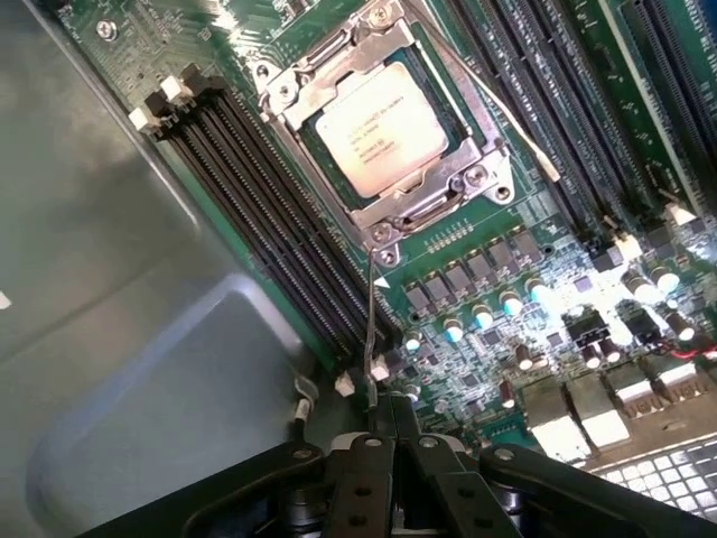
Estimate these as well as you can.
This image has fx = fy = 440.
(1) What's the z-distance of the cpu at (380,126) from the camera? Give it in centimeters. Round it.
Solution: The camera is 17 cm from the cpu at (380,126).
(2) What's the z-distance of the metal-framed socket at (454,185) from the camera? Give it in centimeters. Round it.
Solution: The camera is 18 cm from the metal-framed socket at (454,185).
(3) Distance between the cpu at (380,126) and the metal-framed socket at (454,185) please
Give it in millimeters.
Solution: About 39 mm apart.
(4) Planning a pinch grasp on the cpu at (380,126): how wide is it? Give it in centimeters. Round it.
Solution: I'd estimate 4 cm.
